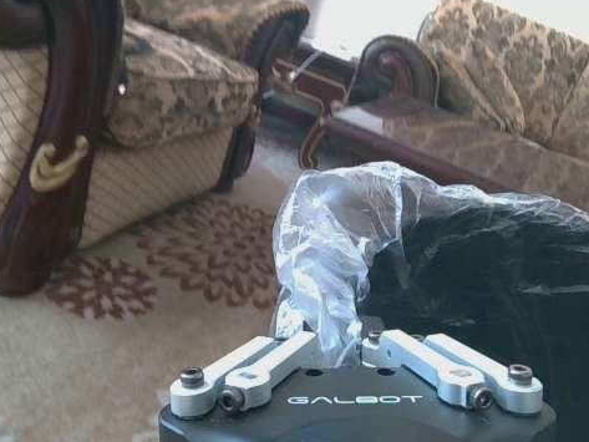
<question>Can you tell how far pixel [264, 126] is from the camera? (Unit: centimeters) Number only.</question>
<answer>257.7</answer>
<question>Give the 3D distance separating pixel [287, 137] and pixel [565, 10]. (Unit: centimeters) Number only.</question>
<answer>149.9</answer>
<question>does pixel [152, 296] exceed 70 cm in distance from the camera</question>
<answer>yes</answer>
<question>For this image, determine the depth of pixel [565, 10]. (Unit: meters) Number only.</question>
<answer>2.304</answer>
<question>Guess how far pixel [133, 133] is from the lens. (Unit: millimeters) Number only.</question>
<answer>947</answer>
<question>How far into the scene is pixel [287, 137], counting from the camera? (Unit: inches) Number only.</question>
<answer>99.9</answer>
